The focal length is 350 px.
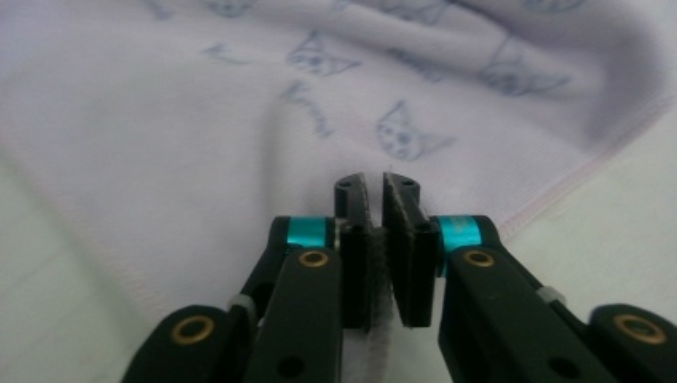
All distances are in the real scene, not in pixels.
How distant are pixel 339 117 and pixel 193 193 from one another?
6.3 cm

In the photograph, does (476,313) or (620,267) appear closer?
(476,313)

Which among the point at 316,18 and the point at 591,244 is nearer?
the point at 591,244

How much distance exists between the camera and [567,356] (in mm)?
48

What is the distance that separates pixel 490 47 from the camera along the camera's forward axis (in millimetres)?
162

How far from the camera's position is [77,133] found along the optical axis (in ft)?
0.461

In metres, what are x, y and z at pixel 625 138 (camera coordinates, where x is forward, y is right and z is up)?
(0.143, 0.119, 0.022)

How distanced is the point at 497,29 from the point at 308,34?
0.090 meters

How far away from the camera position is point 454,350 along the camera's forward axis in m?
0.069

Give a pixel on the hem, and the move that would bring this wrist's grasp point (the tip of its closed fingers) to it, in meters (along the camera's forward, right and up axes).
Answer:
[101,259], offset (0.000, -0.086, -0.016)

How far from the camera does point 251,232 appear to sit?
0.121 metres

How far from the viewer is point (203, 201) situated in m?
0.127

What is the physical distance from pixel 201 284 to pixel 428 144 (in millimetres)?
98

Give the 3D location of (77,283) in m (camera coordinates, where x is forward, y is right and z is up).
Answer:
(0.108, -0.082, -0.029)

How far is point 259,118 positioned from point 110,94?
70 millimetres

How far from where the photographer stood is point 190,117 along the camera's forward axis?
146 millimetres

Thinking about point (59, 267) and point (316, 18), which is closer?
point (59, 267)

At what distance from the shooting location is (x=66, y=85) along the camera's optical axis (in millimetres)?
154
